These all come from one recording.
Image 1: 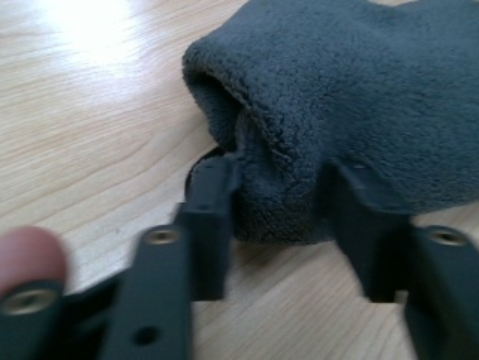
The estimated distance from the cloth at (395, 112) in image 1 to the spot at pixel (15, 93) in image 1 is 15.8 centimetres.
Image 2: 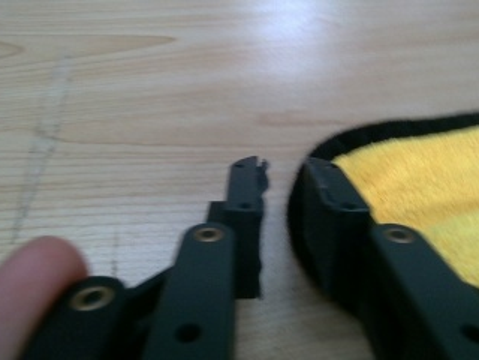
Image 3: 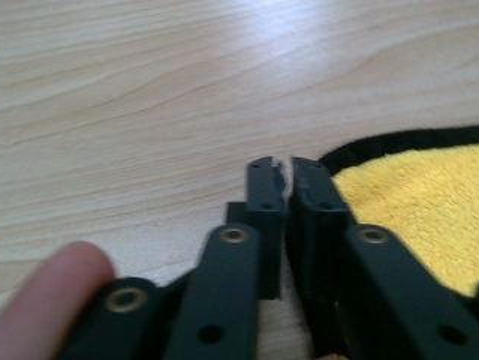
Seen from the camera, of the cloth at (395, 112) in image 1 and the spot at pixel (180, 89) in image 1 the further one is the spot at pixel (180, 89) in image 1.
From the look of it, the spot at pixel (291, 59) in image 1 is 9.4 centimetres from the camera.
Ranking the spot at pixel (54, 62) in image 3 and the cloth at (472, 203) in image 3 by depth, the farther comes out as the spot at pixel (54, 62) in image 3.
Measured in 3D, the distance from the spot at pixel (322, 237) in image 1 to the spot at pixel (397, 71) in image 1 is 5.6 centimetres.
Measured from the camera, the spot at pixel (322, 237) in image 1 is 10.0 centimetres away.
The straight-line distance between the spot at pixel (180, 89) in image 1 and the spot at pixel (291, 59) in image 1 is 8.0 centimetres.
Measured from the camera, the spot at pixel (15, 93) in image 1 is 14.9 centimetres away.
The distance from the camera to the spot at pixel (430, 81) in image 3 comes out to 13.9 centimetres.
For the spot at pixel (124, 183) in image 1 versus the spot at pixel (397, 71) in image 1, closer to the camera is the spot at pixel (397, 71) in image 1.
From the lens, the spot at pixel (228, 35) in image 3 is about 15.8 centimetres away.
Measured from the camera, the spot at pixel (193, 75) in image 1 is 11.4 centimetres away.
